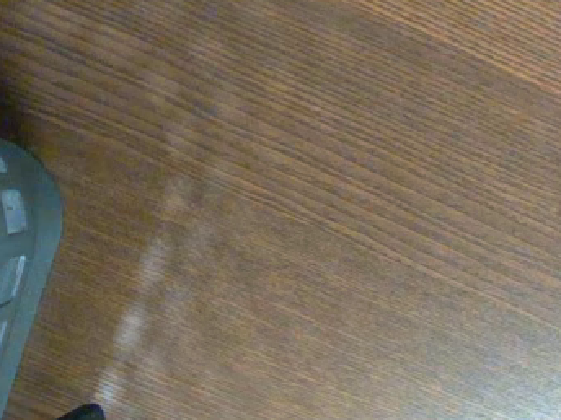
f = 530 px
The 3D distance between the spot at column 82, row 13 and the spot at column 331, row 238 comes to sixteen centimetres.
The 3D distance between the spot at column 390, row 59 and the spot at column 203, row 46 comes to nine centimetres.
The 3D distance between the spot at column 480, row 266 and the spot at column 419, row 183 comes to five centimetres.
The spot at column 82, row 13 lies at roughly twenty-eight centimetres from the camera.
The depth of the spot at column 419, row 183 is twenty-five centimetres.
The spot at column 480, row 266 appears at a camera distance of twenty-five centimetres.
